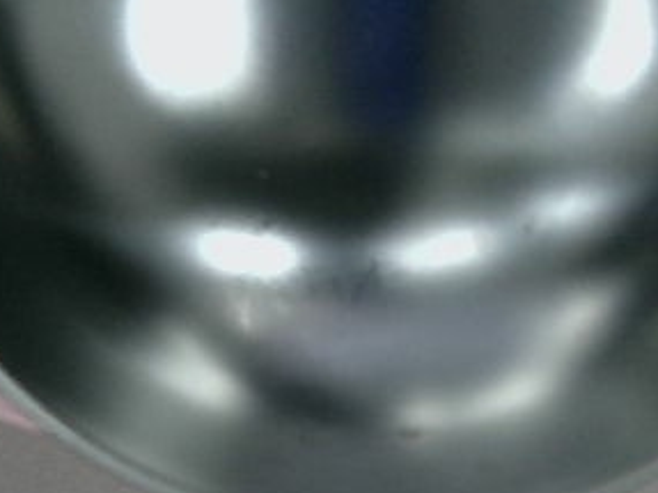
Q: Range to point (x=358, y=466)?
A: Maybe 10.6 centimetres.
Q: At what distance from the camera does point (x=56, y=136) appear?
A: That's 10.7 centimetres.
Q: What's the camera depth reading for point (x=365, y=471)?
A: Depth: 10.6 centimetres.
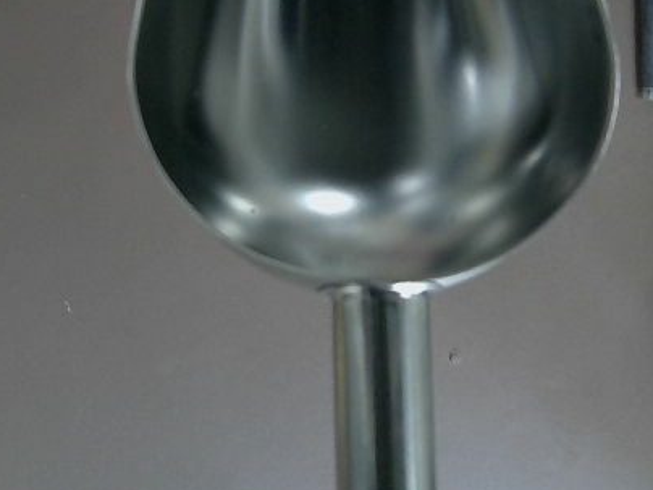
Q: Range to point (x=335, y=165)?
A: Maybe 11.3 centimetres.
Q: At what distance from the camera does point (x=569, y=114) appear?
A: That's 12.8 centimetres.
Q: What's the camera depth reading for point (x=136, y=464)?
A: Depth: 37.1 centimetres.
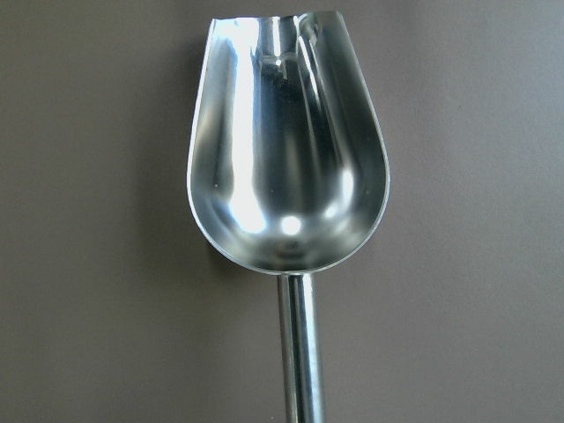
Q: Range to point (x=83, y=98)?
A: Maybe 23.9 centimetres.
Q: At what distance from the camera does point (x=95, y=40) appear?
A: That's 23.9 centimetres.
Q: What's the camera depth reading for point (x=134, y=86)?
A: Depth: 23.9 centimetres.
